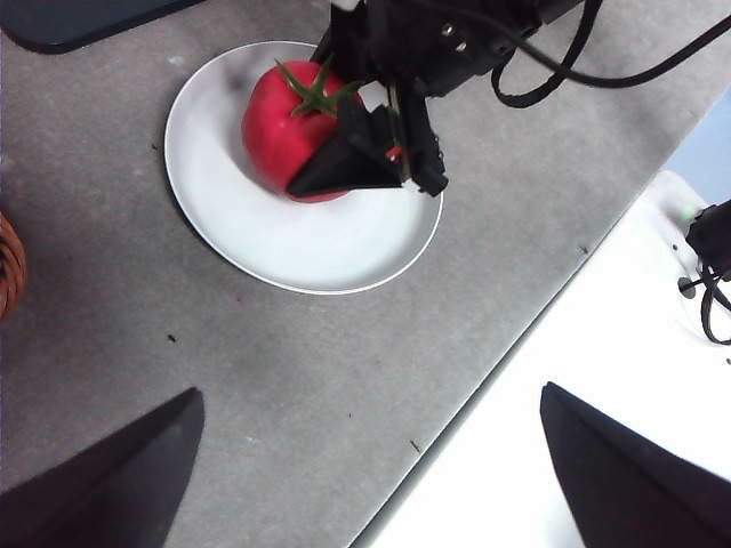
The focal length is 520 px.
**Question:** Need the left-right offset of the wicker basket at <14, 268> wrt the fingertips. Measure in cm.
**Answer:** About 15.6 cm left, I think.

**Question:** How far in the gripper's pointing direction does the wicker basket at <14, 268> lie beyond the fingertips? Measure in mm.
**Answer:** Roughly 106 mm ahead of the tips.

